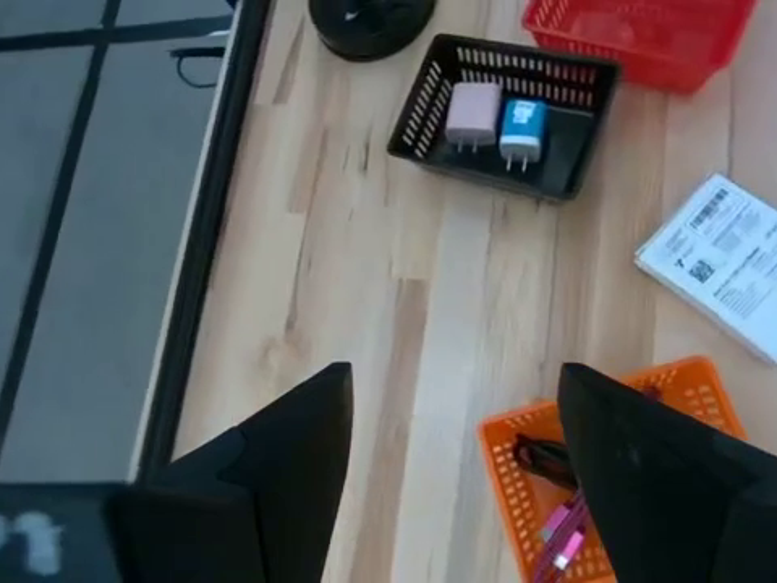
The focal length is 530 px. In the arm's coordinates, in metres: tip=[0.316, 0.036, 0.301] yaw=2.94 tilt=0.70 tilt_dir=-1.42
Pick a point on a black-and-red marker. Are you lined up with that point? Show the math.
Black-and-red marker: at (541, 459)
Where the gripper would land if it went straight down: (542, 438)
Offset right in the image ~ -0.001 m
Offset up in the image ~ -0.015 m
Image right, in the arm's axes = (cos(yaw), sin(yaw)) = (cos(2.94), sin(2.94)) = (-0.980, 0.200)
Image up, in the arm's axes = (-sin(yaw), cos(yaw)) = (-0.200, -0.980)
Move = offset right * image right + offset up * image up = -0.001 * (-0.980, 0.200) + (-0.015) * (-0.200, -0.980) = (0.004, 0.014) m
Goal = tip + move = (0.316, 0.036) + (0.004, 0.014) = (0.320, 0.050) m
Length of the move = sqrt(0.004**2 + 0.014**2) = 0.015 m
Lined up (within 0.02 m)? 0.015 < 0.02, so yes
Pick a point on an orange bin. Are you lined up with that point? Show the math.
Orange bin: at (683, 389)
Where the gripper would land if it went straight down: (542, 438)
Offset right in the image ~ 0.097 m
Offset up in the image ~ 0.030 m
Image right, in the arm's axes = (cos(yaw), sin(yaw)) = (cos(2.94), sin(2.94)) = (-0.980, 0.200)
Image up, in the arm's axes = (-sin(yaw), cos(yaw)) = (-0.200, -0.980)
Move = offset right * image right + offset up * image up = 0.097 * (-0.980, 0.200) + 0.030 * (-0.200, -0.980) = (-0.101, -0.010) m
Goal = tip + move = (0.316, 0.036) + (-0.101, -0.010) = (0.215, 0.026) m
Length of the move = sqrt((-0.101)**2 + (-0.010)**2) = 0.101 m
Lined up (within 0.02 m)? 0.101 >= 0.02, so no
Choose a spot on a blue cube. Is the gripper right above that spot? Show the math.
Blue cube: at (520, 131)
Where the gripper would land if it went straight down: (542, 438)
Offset right in the image ~ 0.003 m
Offset up in the image ~ 0.234 m
Image right, in the arm's axes = (cos(yaw), sin(yaw)) = (cos(2.94), sin(2.94)) = (-0.980, 0.200)
Image up, in the arm's axes = (-sin(yaw), cos(yaw)) = (-0.200, -0.980)
Move = offset right * image right + offset up * image up = 0.003 * (-0.980, 0.200) + 0.234 * (-0.200, -0.980) = (-0.050, -0.229) m
Goal = tip + move = (0.316, 0.036) + (-0.050, -0.229) = (0.266, -0.193) m
Length of the move = sqrt((-0.050)**2 + (-0.229)**2) = 0.234 m
Lined up (within 0.02 m)? 0.234 >= 0.02, so no
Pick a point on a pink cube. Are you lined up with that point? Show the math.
Pink cube: at (468, 112)
Where the gripper would land if it went straight down: (542, 438)
Offset right in the image ~ -0.038 m
Offset up in the image ~ 0.263 m
Image right, in the arm's axes = (cos(yaw), sin(yaw)) = (cos(2.94), sin(2.94)) = (-0.980, 0.200)
Image up, in the arm's axes = (-sin(yaw), cos(yaw)) = (-0.200, -0.980)
Move = offset right * image right + offset up * image up = -0.038 * (-0.980, 0.200) + 0.263 * (-0.200, -0.980) = (-0.015, -0.265) m
Goal = tip + move = (0.316, 0.036) + (-0.015, -0.265) = (0.301, -0.229) m
Length of the move = sqrt((-0.015)**2 + (-0.265)**2) = 0.265 m
Lined up (within 0.02 m)? 0.265 >= 0.02, so no
